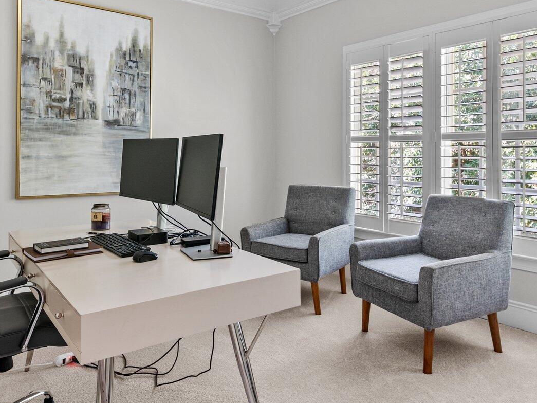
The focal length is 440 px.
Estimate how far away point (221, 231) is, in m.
1.64
